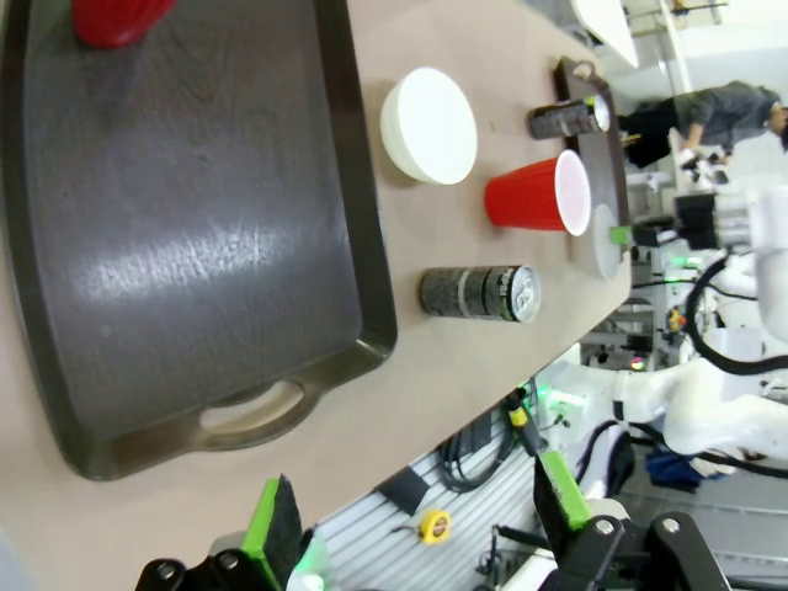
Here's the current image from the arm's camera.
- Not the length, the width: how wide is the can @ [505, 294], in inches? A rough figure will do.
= 2
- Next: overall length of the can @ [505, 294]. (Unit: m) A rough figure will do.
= 0.12
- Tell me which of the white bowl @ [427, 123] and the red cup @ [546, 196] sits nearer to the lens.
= white bowl
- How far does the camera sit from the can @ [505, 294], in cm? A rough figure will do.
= 38
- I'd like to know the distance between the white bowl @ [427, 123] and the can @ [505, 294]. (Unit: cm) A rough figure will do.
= 17
